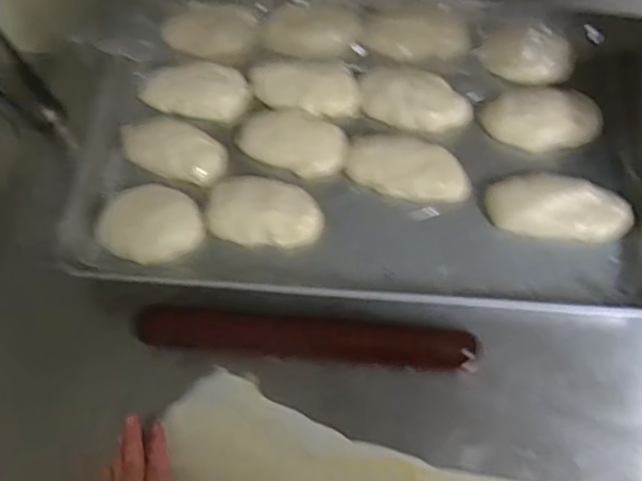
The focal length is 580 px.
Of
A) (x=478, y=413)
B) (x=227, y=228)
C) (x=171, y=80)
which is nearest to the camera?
(x=478, y=413)

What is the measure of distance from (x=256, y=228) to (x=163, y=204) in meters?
0.111

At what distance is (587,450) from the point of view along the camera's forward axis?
526 mm

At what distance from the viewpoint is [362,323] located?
0.566 m

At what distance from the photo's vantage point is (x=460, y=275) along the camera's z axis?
59.3 centimetres

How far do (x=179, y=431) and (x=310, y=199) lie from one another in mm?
266

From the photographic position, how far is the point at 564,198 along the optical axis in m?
0.580

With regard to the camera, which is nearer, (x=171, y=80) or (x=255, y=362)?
(x=255, y=362)

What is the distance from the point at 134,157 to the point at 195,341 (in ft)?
0.745

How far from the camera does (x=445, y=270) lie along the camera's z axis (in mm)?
594

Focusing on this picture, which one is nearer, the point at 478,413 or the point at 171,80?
the point at 478,413

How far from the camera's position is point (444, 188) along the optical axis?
2.033 feet

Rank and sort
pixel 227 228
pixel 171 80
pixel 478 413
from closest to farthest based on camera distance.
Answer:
pixel 478 413
pixel 227 228
pixel 171 80

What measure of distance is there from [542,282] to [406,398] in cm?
18.7

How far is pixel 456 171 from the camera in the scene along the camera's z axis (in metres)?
0.623

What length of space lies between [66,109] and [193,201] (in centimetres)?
23.5

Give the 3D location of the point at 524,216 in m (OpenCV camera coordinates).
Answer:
(0.206, -0.024, 0.590)

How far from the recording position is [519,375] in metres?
0.538

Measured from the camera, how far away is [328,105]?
0.681m

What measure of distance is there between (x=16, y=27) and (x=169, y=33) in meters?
0.535

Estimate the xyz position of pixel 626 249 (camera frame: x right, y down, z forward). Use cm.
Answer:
(30.9, 0.9, 58.9)

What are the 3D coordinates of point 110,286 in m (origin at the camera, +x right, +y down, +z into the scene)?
(-0.210, 0.046, 0.576)
